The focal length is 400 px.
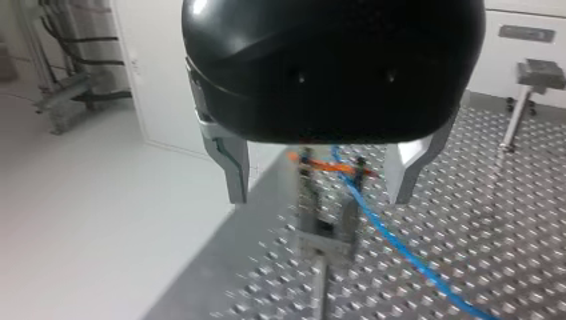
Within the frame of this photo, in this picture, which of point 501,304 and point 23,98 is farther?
point 23,98

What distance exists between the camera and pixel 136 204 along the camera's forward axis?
1.45 metres

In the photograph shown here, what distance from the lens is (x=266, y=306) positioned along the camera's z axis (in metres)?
0.32

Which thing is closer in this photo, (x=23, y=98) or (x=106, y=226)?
(x=106, y=226)

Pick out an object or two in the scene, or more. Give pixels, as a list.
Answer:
- blue cable (393, 243)

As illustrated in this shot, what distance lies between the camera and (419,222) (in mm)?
398

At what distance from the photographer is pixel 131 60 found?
1535 millimetres

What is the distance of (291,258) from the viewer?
14.15 inches

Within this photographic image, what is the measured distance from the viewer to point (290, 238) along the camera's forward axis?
379 mm

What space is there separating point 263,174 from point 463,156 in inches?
9.61

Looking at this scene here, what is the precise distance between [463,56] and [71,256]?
140.2 centimetres

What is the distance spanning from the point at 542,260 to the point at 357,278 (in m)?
0.17

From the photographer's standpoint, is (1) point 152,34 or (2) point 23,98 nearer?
(1) point 152,34

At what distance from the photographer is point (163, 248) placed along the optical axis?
1.29m

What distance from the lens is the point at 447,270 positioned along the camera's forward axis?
0.35m

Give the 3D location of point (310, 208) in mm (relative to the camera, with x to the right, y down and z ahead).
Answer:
(12, 20, 204)

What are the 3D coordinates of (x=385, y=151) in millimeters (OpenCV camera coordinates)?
(122, -22, 502)

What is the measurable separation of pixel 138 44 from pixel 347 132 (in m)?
1.56
